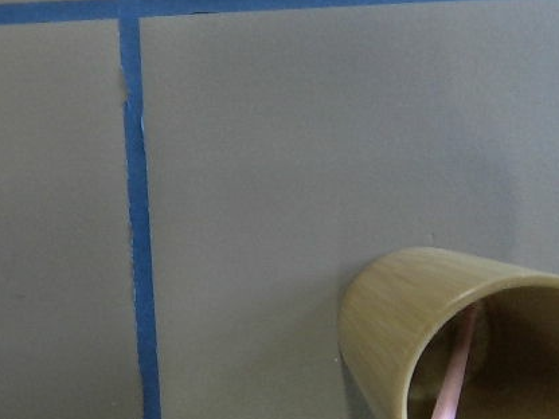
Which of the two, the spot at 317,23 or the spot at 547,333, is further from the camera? The spot at 317,23
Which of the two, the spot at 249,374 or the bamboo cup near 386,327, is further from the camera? The spot at 249,374
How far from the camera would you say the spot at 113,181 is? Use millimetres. 302 millimetres
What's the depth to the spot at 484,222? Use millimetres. 312 millimetres
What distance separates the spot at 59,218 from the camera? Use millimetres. 301 millimetres
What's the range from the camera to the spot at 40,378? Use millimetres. 301 millimetres
